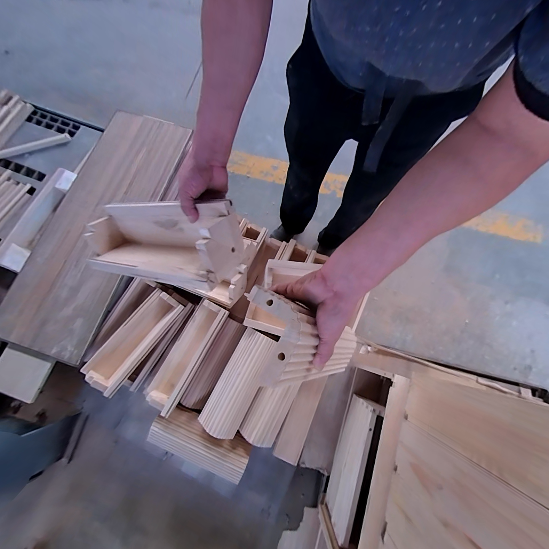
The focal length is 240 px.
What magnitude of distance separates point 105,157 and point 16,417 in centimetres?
110.9

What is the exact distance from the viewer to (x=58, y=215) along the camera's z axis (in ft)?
3.245

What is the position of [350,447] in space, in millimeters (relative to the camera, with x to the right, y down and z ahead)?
(238, 540, 765)

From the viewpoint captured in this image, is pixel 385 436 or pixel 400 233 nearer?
pixel 400 233

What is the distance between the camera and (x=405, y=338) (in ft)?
3.659

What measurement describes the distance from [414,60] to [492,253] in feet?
4.315

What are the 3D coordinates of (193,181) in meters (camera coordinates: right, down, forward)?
(-0.137, -0.157, 0.414)

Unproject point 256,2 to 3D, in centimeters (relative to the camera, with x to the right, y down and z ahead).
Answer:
(-2.3, -36.0, 32.4)

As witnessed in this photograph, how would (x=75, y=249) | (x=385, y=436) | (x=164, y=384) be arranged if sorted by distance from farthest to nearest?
(x=75, y=249)
(x=164, y=384)
(x=385, y=436)

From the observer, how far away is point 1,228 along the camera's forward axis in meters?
1.009

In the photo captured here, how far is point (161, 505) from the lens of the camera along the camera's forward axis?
0.972 m

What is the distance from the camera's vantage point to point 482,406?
424 millimetres

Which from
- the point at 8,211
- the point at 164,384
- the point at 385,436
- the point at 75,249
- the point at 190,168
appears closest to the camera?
the point at 190,168

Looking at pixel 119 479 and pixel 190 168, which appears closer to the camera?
pixel 190 168

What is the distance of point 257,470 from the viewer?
896 mm

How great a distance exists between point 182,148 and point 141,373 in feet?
3.079

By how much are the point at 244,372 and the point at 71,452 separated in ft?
2.715

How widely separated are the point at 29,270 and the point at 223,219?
0.942m

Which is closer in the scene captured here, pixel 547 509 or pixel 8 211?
pixel 547 509

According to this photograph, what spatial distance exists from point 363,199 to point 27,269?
1182 millimetres

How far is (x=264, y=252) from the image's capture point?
41.88 inches

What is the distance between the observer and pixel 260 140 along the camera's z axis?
1.311m

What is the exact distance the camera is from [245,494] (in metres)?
0.866
